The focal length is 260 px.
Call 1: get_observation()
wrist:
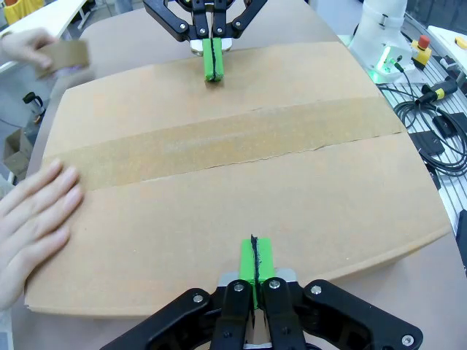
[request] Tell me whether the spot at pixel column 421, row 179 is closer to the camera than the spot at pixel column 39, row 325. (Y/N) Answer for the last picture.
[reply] Y
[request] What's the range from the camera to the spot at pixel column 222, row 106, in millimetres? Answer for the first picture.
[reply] 224
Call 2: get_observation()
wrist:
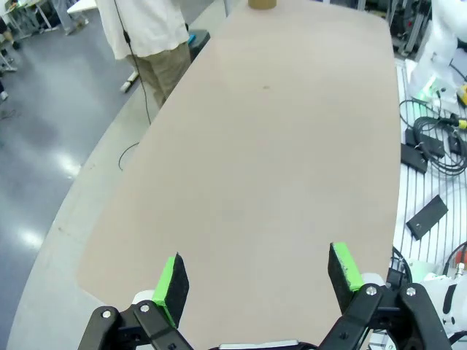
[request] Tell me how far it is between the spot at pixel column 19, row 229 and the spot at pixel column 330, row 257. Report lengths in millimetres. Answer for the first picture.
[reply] 233
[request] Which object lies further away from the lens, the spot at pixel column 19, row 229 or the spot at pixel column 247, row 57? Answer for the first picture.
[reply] spot at pixel column 247, row 57
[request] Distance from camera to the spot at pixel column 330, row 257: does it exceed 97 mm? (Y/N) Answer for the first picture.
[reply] Y
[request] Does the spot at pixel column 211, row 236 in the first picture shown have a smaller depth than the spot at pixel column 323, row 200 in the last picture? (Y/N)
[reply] Y
